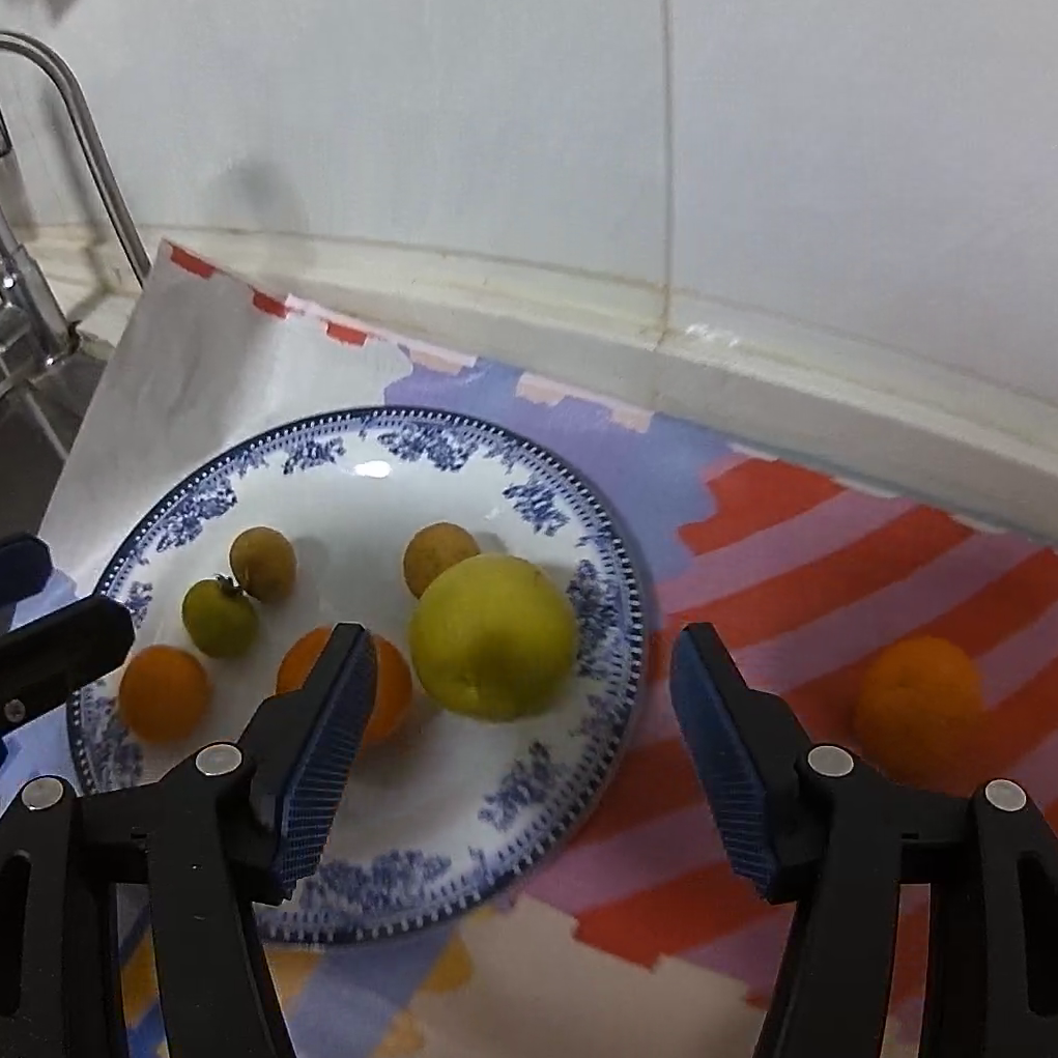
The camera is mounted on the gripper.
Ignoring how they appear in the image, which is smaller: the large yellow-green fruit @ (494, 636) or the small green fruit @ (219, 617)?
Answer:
The small green fruit.
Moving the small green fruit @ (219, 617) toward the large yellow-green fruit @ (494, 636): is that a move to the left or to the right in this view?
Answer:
Right.
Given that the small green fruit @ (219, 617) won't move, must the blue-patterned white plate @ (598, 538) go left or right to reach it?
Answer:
Left.
